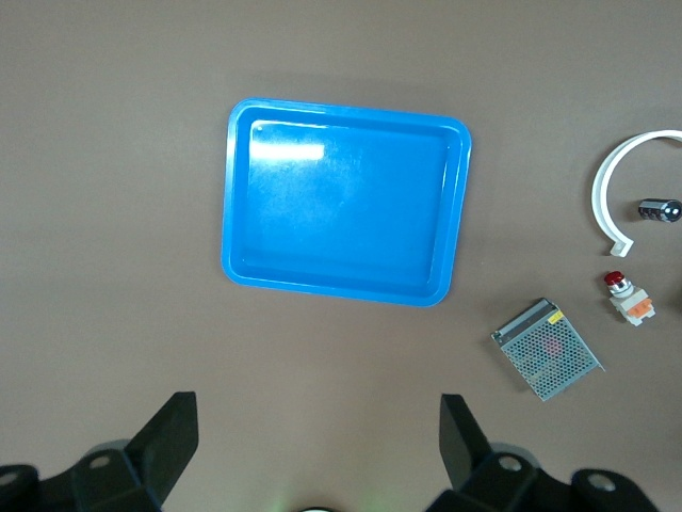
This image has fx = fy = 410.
* **measured depth of the surface at (x=100, y=187):** 619 mm
* **shallower of the surface at (x=535, y=441) and the surface at (x=312, y=56):** the surface at (x=312, y=56)
* **estimated depth of the surface at (x=270, y=325):** 646 mm
* **depth at the surface at (x=580, y=400):** 643 mm
* **the surface at (x=665, y=235) camera distance:** 590 mm
